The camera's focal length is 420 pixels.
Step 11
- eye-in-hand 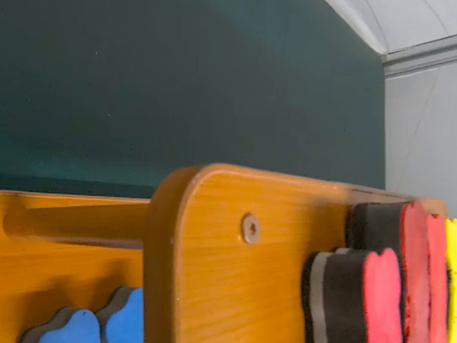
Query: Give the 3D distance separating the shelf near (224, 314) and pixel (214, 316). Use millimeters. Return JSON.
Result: {"result_mm": 4}
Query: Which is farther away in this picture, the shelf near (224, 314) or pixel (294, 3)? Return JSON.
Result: {"result": "pixel (294, 3)"}
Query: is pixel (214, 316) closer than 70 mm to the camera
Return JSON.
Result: {"result": false}
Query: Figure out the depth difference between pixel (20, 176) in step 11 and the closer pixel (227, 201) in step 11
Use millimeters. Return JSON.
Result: {"result_mm": 96}
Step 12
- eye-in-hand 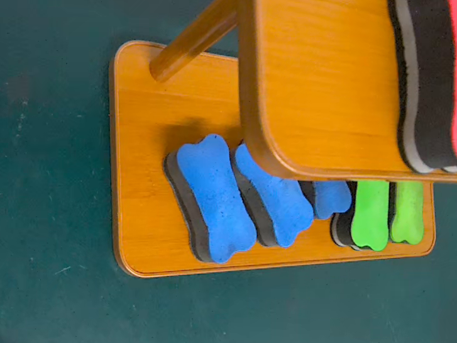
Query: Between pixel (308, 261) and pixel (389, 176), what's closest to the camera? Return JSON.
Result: {"result": "pixel (389, 176)"}
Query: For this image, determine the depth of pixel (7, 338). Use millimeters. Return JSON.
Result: {"result_mm": 200}
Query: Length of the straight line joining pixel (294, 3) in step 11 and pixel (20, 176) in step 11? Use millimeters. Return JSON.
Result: {"result_mm": 368}
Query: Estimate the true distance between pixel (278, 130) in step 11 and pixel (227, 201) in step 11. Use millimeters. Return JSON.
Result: {"result_mm": 332}
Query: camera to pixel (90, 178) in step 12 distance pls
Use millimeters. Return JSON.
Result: {"result_mm": 240}
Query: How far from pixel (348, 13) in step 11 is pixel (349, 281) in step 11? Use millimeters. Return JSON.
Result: {"result_mm": 537}
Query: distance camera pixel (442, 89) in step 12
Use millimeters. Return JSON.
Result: {"result_mm": 160}
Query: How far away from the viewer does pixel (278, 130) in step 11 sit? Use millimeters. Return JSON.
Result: {"result_mm": 435}
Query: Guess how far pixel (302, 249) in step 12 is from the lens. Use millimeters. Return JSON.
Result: {"result_mm": 311}
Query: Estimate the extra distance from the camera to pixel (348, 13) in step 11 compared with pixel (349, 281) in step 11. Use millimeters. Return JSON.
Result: {"result_mm": 477}
